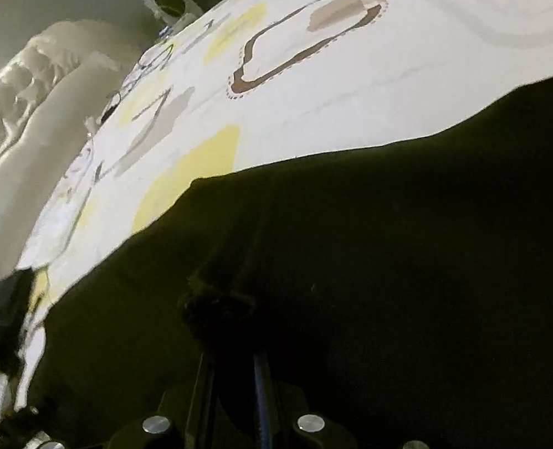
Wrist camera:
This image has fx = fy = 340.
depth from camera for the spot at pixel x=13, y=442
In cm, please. 12.8 centimetres or so.
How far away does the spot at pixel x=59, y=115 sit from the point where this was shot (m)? Around 1.072 metres.
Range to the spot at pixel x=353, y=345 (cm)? Around 12.1 centimetres.
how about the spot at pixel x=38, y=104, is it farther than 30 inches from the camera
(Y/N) Y
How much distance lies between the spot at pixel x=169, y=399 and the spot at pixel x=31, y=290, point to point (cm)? It comes to 68.1 centimetres.
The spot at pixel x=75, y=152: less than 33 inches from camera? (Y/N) N
